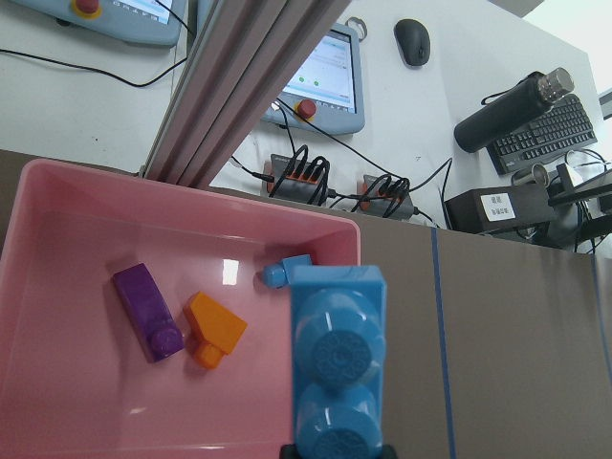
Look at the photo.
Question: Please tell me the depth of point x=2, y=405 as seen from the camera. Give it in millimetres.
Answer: ~385 mm.

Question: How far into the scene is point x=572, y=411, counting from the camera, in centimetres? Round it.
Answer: ~73 cm.

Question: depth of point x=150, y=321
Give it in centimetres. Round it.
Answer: ~43 cm.

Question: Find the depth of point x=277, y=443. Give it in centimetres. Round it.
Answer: ~49 cm.

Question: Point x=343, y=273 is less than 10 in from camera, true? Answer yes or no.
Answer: Yes.

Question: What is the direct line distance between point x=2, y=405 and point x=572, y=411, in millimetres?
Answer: ~793 mm.

